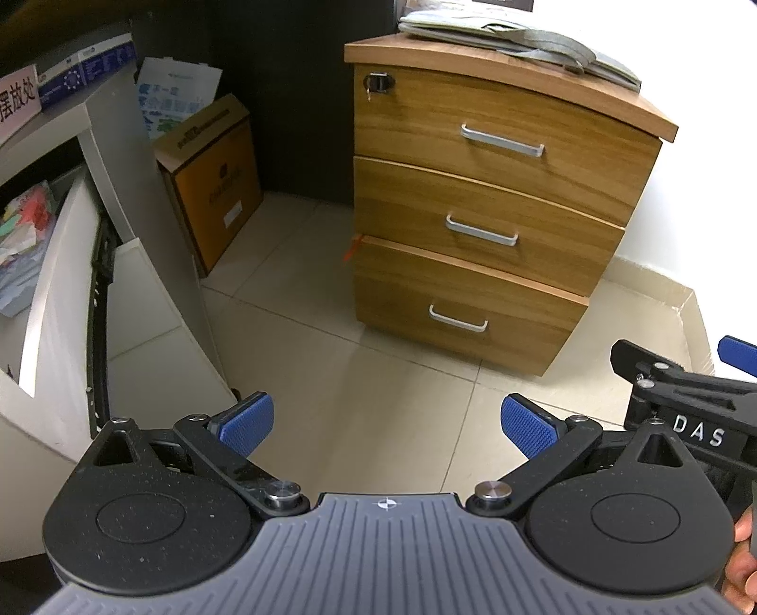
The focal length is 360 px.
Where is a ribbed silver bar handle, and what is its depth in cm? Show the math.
Pixel: (458, 227)
Opposite edges: (445, 220), (516, 241)
Size in the image = √((516 - 445)² + (241 - 220)²) = 74 px
True size ≈ 10.2 cm
Distance = focal length × true size / size in the image = 360 × 10.2 / 74 = 49.6 cm
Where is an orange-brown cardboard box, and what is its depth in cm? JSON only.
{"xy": [206, 159], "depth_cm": 74.7}
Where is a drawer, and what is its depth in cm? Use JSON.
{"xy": [453, 304], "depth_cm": 59.6}
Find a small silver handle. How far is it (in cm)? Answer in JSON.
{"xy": [469, 133], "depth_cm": 37.4}
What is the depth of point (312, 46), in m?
0.70
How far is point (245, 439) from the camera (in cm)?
10.8
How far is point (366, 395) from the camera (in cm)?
68.4
